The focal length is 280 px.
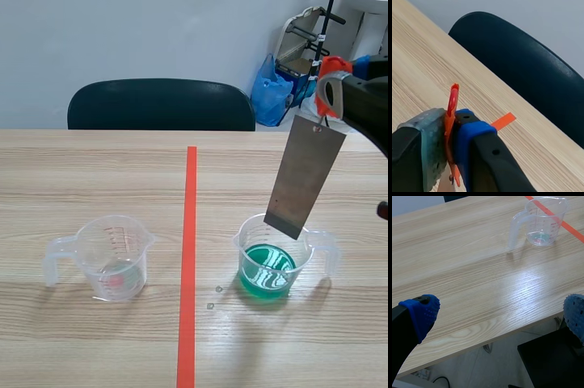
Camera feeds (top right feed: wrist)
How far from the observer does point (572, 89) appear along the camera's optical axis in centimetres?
60.1

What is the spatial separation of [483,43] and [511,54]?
0.077 metres

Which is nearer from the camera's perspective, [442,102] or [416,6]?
[442,102]

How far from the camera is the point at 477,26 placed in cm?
68.9

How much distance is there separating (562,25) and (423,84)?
2.406 ft

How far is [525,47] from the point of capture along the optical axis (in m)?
0.653

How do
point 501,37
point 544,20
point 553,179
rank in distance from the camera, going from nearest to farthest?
point 553,179
point 501,37
point 544,20

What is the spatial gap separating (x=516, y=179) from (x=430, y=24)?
2.254ft

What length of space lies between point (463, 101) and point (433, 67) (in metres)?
0.111

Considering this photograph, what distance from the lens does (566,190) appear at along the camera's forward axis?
469mm

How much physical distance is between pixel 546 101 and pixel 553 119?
42mm

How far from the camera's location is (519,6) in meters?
1.006

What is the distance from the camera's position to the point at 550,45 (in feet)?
3.785

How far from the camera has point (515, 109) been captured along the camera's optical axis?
57.6cm

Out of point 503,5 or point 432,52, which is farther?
point 503,5

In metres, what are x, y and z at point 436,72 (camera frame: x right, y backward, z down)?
(-0.110, -0.587, -0.050)

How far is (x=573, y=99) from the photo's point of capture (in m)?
0.593

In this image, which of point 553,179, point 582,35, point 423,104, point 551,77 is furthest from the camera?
point 582,35

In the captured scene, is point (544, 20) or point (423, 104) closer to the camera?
point (423, 104)

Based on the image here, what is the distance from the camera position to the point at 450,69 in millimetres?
607

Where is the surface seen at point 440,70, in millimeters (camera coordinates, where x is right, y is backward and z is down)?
(-103, -595, -55)

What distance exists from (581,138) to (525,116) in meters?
0.124

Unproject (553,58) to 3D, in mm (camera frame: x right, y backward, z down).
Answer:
(147, -635, -83)
